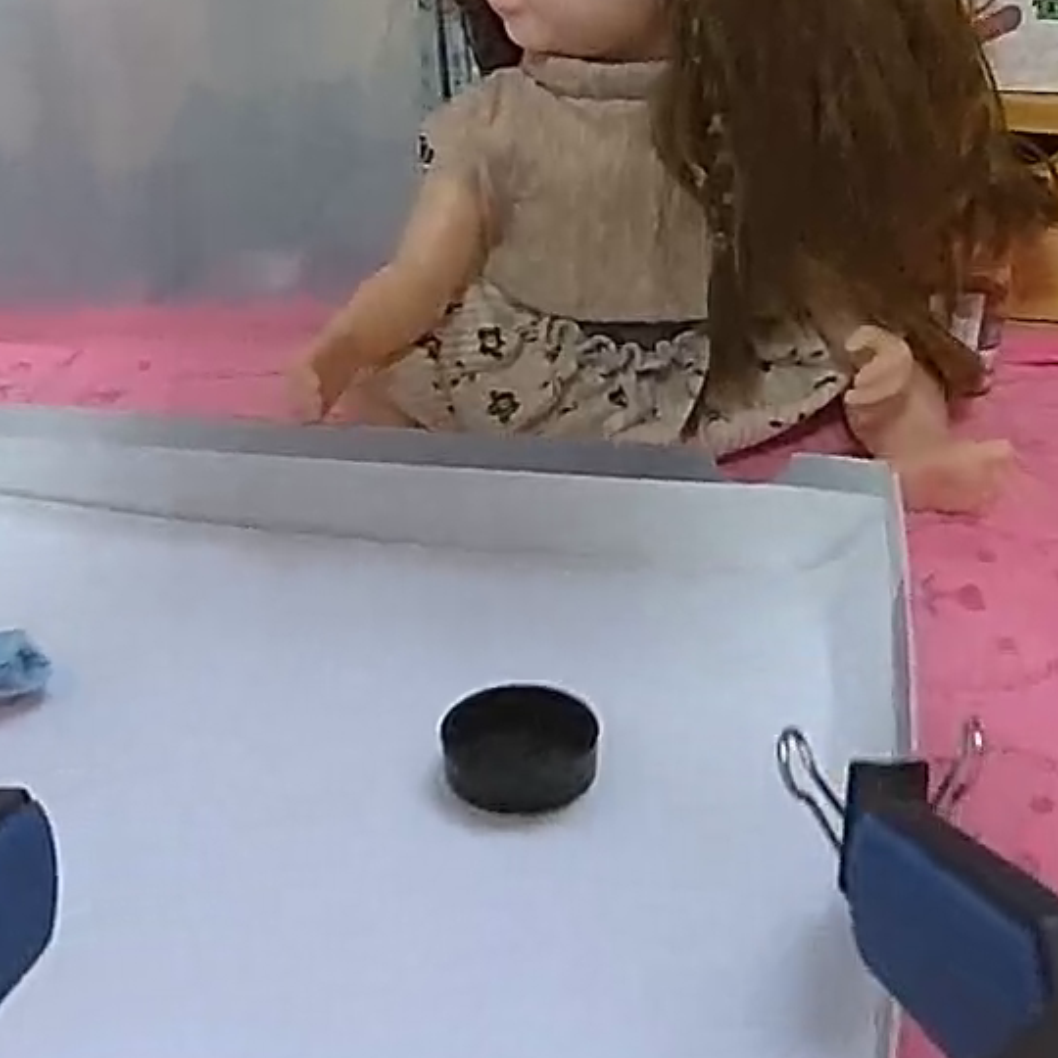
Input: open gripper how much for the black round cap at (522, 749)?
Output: Roughly 3.2 centimetres.
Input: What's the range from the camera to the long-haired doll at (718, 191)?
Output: Roughly 41.0 centimetres.
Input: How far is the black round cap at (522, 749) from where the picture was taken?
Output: Roughly 30.5 centimetres.
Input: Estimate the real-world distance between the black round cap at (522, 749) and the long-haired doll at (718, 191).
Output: Roughly 18.4 centimetres.
